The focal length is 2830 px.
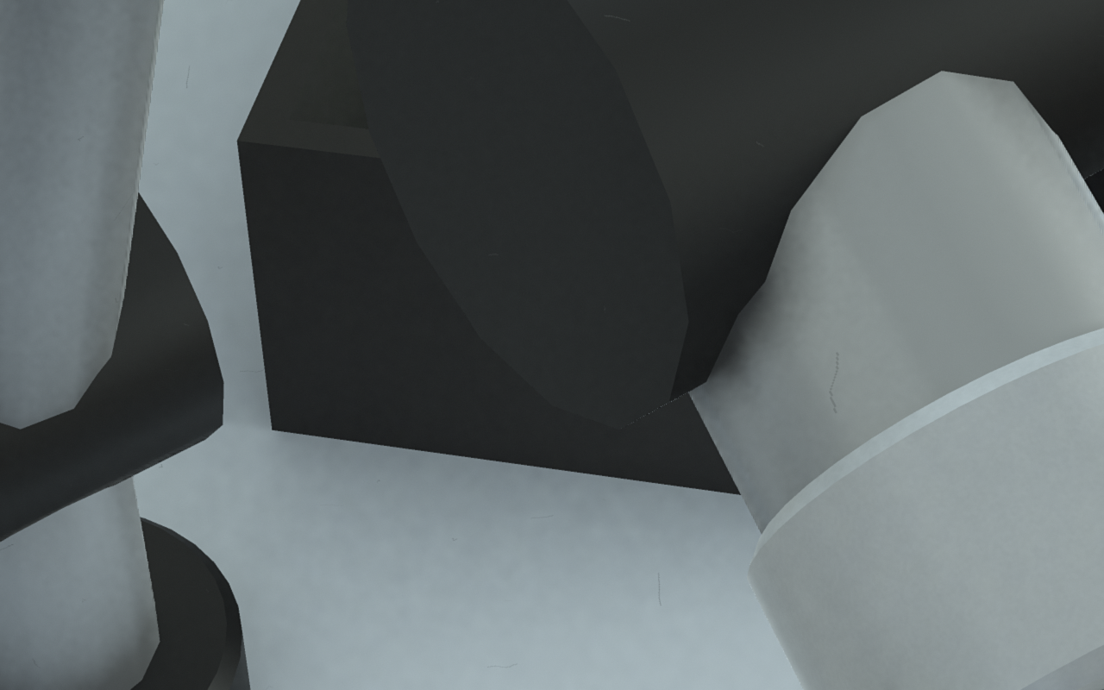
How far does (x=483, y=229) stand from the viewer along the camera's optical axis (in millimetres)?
422

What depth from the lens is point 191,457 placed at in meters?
0.90

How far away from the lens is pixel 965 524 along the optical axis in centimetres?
36.3

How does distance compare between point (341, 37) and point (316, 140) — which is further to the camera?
point (341, 37)

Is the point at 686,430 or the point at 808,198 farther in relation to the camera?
the point at 686,430

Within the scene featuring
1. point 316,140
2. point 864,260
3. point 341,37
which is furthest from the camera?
point 341,37

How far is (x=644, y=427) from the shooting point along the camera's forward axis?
87.2 cm

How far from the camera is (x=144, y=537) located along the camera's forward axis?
82.8cm

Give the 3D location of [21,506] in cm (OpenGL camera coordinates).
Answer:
(-13.2, -4.0, -70.3)

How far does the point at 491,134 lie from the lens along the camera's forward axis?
0.41 metres

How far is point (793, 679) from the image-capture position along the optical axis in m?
0.83

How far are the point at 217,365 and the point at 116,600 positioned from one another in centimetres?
8.5

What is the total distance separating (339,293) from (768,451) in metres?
0.48

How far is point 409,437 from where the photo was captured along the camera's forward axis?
89.7 centimetres

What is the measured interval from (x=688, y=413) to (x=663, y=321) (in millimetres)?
479

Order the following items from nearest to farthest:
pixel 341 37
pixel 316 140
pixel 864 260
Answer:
pixel 864 260, pixel 316 140, pixel 341 37

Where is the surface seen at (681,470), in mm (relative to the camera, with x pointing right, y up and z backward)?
(40, -39, -882)

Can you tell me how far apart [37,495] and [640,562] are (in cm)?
22.5

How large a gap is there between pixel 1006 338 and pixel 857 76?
0.04 metres

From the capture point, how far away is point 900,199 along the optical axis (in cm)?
38.1

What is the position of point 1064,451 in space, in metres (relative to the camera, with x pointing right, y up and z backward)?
(0.066, -0.014, -0.364)

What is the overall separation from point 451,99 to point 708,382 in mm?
57

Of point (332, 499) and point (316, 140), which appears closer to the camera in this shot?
point (316, 140)
